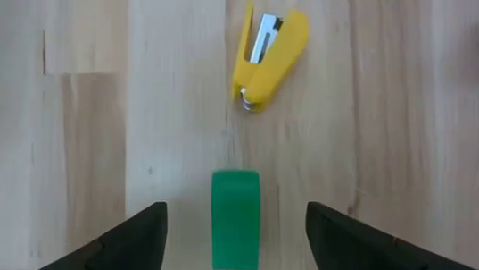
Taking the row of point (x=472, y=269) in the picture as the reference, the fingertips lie above it.
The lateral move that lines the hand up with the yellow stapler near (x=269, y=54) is 1.1cm right.
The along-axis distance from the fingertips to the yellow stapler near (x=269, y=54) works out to 1.9cm.
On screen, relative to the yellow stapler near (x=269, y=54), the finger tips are lower.
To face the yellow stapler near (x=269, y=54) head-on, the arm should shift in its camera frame up.
